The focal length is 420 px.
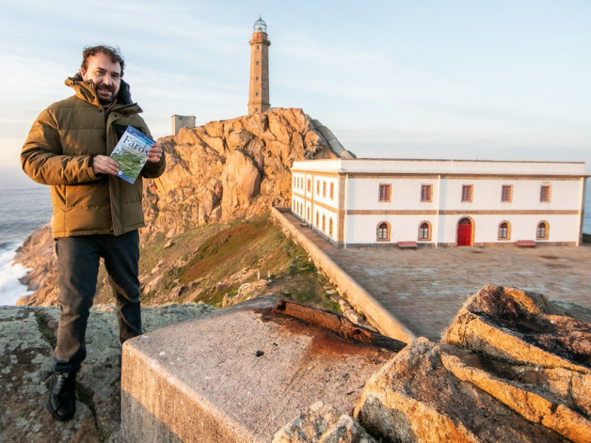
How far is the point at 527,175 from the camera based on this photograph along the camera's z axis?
26.1 m

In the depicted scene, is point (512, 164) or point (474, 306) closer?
point (474, 306)

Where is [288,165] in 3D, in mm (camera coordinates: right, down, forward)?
(-896, -6199, 45913)

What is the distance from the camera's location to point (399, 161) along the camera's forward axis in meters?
24.7

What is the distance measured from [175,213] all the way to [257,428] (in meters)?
49.9

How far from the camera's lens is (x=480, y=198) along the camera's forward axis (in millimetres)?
25620

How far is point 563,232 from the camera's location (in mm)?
26567

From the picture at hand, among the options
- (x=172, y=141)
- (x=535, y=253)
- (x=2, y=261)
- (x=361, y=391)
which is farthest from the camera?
(x=172, y=141)

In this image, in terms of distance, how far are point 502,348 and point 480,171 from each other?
84.1ft

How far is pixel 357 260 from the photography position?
20926 millimetres

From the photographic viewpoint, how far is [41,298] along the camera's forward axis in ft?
112

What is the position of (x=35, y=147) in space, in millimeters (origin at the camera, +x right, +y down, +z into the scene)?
(-1946, -557, 2965)

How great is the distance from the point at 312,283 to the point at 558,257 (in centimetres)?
1384

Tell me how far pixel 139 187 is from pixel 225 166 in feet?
150

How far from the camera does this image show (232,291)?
2004 cm

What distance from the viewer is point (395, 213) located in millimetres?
24697

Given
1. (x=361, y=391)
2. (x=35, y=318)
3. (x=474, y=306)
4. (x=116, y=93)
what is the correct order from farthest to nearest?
(x=35, y=318)
(x=116, y=93)
(x=474, y=306)
(x=361, y=391)

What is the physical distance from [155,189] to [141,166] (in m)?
53.3

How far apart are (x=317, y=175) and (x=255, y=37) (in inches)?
1384

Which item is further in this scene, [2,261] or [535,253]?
[2,261]

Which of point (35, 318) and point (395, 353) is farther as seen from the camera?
point (35, 318)

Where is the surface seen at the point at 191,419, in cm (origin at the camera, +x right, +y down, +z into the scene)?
(-59, 111, 232)

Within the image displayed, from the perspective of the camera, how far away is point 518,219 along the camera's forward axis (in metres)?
26.2
